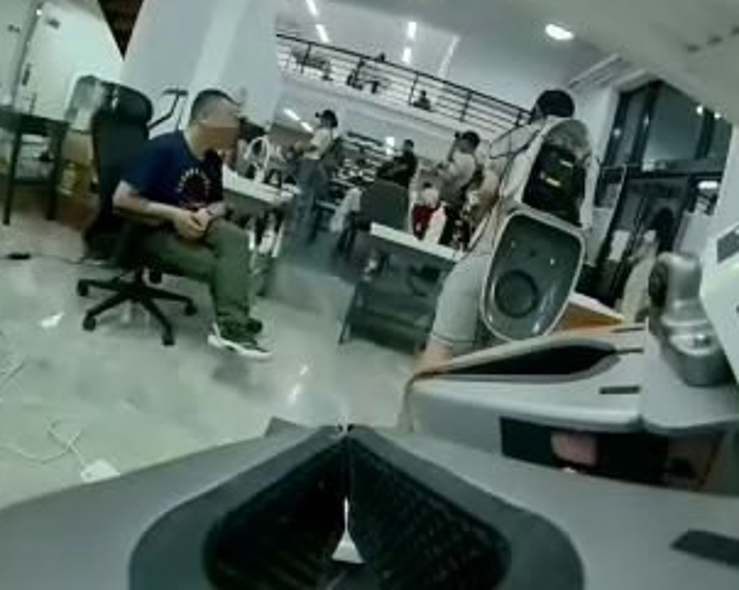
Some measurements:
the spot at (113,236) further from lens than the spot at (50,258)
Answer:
No.
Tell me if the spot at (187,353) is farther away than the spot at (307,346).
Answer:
No.
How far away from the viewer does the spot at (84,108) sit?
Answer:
Approx. 2.9 m.
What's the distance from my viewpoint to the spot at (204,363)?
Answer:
Approx. 1.6 m.
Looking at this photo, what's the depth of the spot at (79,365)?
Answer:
Approx. 1.2 m.
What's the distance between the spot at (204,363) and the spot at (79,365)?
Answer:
Approx. 0.6 m.
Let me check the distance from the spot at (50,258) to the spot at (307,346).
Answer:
Approx. 1.7 m.
